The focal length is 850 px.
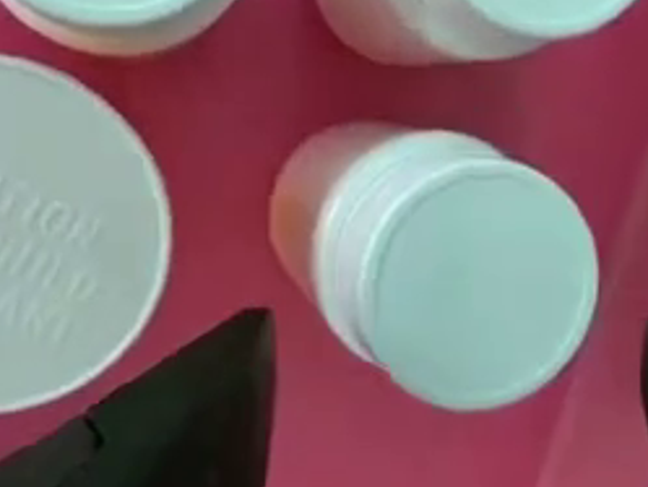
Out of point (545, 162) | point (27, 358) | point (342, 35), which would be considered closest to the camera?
point (27, 358)

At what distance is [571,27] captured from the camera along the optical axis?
11.5 cm

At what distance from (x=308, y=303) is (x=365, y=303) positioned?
77mm

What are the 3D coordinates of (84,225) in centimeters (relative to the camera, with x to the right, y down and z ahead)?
(-3.1, -0.2, 11.2)

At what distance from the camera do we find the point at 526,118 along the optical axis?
19.4 cm

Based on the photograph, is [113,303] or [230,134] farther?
[230,134]

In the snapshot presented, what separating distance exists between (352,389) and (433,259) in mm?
88

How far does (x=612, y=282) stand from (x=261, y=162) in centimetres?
9.2

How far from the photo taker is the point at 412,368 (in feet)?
0.39

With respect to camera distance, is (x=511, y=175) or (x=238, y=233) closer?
(x=511, y=175)

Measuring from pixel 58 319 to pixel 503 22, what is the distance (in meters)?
0.07

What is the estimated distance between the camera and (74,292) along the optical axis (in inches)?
4.45

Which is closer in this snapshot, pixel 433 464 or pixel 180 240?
pixel 180 240

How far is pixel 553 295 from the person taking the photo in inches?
4.70

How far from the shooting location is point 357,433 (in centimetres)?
20.0

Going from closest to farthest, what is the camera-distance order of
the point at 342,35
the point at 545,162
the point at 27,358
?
the point at 27,358 < the point at 342,35 < the point at 545,162

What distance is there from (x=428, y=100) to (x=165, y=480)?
13.4cm

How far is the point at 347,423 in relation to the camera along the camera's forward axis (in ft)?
0.65

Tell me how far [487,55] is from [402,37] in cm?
2.1

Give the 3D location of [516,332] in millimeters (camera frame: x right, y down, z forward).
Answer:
(28, 13, 120)

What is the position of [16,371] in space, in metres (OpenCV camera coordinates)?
(-0.039, 0.016, 0.113)

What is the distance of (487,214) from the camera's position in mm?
116

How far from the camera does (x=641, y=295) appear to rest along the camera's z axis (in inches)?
8.18
